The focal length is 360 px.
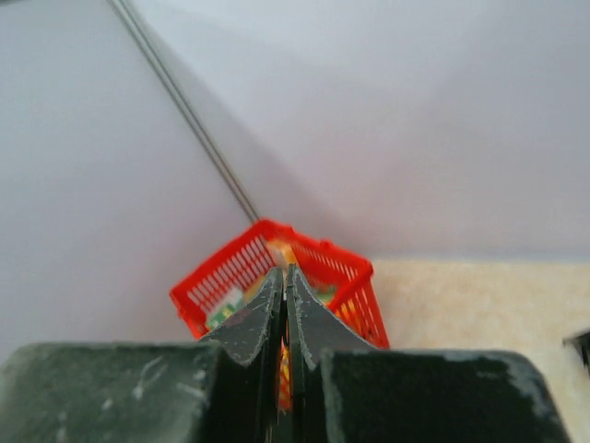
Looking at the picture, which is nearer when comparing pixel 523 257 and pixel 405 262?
pixel 523 257

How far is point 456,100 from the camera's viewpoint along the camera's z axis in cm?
65.8

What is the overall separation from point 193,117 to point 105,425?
43.17 inches

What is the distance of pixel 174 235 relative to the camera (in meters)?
1.00

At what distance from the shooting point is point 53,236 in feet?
2.57

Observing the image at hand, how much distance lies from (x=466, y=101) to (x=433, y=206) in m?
0.26

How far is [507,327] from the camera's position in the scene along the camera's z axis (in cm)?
67.4

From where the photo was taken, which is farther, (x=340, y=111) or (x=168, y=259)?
(x=168, y=259)

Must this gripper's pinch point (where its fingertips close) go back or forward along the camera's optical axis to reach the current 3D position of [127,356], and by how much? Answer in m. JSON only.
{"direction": "back", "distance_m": 0.116}

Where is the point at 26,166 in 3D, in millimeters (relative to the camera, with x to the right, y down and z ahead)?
(-567, -122, 754)

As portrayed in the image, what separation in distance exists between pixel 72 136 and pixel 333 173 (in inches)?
24.46

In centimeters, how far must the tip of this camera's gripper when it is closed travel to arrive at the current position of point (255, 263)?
84.9

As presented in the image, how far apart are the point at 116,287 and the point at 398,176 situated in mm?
726

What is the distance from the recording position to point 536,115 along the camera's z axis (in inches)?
23.93

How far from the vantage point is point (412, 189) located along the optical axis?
2.740 feet

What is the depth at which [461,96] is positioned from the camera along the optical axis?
0.65 metres

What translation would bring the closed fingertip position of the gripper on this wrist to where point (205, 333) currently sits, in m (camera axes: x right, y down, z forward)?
(-0.175, 0.196, 0.568)

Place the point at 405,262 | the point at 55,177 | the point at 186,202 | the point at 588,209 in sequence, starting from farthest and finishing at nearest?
1. the point at 186,202
2. the point at 405,262
3. the point at 55,177
4. the point at 588,209

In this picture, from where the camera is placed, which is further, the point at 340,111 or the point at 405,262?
the point at 405,262

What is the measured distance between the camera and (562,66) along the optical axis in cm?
54.8

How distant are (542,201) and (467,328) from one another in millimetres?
286

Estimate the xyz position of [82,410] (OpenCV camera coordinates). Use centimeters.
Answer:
(-1.8, 1.6, 3.0)

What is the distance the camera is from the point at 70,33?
82.5 centimetres

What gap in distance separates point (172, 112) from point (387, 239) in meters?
0.69

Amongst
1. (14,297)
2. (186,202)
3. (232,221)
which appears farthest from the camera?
(232,221)

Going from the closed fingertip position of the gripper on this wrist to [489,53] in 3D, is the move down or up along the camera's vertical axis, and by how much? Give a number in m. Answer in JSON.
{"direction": "up", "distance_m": 0.301}

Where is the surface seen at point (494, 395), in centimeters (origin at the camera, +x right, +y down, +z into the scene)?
(1.7, 1.5, 3.1)
